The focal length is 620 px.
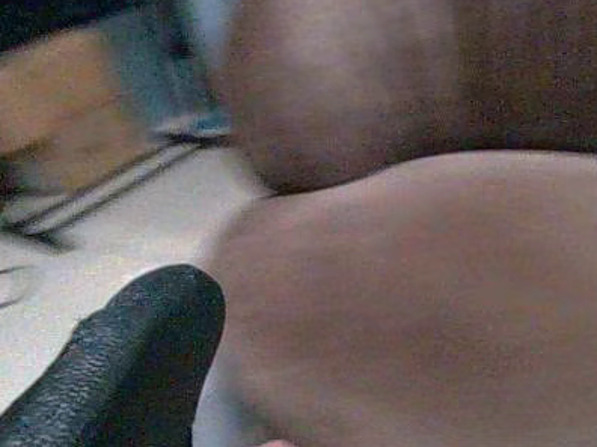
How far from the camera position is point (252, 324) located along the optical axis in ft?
1.977

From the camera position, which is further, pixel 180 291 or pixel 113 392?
pixel 180 291

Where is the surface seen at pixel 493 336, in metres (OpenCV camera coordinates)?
(0.159, 0.092, 0.483)

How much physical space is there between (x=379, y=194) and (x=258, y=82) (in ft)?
0.711

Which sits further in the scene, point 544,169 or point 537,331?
point 544,169

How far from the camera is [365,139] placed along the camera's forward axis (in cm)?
85.7

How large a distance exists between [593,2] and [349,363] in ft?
1.734

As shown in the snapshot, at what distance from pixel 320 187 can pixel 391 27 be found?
23.6 centimetres

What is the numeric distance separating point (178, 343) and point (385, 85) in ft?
2.628

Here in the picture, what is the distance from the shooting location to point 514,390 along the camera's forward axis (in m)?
0.441

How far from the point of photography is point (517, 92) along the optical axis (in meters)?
0.796

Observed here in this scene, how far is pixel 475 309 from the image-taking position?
511mm

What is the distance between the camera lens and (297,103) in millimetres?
822

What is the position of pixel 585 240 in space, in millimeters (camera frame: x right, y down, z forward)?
(276, 16, 564)

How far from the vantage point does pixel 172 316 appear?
82mm

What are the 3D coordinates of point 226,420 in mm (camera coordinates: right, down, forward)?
(-70, 195, 604)

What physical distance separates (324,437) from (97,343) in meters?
0.471

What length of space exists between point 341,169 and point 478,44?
24.8cm

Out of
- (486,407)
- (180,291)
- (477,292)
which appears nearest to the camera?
(180,291)

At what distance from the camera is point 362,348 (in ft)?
1.712

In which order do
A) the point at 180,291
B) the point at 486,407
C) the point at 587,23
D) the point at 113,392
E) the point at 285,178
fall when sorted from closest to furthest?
1. the point at 113,392
2. the point at 180,291
3. the point at 486,407
4. the point at 587,23
5. the point at 285,178

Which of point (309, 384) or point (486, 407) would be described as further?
point (309, 384)

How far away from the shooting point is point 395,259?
598mm
